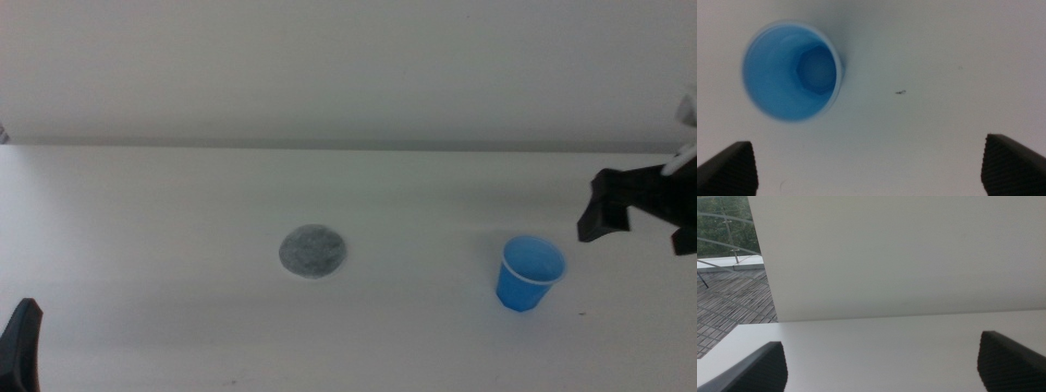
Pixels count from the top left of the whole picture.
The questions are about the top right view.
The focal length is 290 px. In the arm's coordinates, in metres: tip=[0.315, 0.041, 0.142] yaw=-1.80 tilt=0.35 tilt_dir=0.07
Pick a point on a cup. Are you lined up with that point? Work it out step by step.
Cup: pixel (792, 70)
Going straight down, the gripper lands at: (883, 125)
Offset right in the image ≈ -0.079 m
Offset up in the image ≈ 0.049 m
Image right, in the arm's axes = (cos(yaw), sin(yaw)) = (cos(-1.80), sin(-1.80)) = (-0.227, -0.974)
Image up, in the arm's axes = (-sin(yaw), cos(yaw)) = (0.974, -0.227)
Move = offset right · image right + offset up · image up = -0.079 · (-0.227, -0.974) + 0.049 · (0.974, -0.227) = (0.066, 0.066) m
Goal = tip + move = (0.315, 0.041) + (0.066, 0.066) = (0.381, 0.107) m
Length of the move = √(0.066² + 0.066²) = 0.093 m
Lined up (within 0.02 m)? 0.093 ≥ 0.02, so no
